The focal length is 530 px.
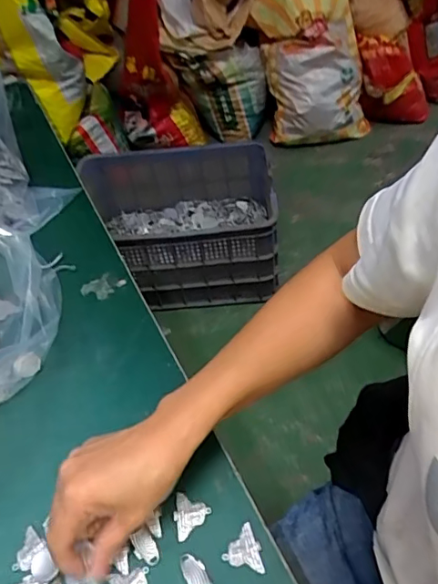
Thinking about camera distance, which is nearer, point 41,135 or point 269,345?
point 269,345

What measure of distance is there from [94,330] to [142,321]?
4.9 centimetres

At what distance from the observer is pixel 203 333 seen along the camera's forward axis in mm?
1521

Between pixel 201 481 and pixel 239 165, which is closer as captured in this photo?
pixel 201 481

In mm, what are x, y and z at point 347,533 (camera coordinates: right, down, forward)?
(119, 224, 474)

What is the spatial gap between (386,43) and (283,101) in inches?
14.76

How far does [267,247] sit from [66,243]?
747 mm

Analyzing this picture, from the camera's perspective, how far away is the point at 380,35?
5.599ft

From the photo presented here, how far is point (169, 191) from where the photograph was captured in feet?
5.182

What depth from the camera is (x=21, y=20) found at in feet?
5.070

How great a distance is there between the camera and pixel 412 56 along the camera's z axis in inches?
69.36

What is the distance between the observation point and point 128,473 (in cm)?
35.4

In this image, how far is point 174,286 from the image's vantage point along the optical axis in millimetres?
1430

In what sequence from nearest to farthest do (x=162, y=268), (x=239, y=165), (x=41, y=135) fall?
(x=41, y=135) → (x=162, y=268) → (x=239, y=165)

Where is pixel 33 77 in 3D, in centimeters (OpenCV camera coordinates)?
(-55.8, -64.3, 165.3)

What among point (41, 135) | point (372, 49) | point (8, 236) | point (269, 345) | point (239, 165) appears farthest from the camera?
point (372, 49)

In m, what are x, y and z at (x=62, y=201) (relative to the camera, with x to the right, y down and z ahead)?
(-0.187, -0.108, 0.650)

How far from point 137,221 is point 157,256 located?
0.904ft

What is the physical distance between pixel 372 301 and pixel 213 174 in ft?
4.218

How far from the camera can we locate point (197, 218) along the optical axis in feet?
4.933

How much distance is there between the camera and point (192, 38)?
177.3 centimetres

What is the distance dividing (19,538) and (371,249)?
13.36 inches

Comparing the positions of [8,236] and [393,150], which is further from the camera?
[393,150]
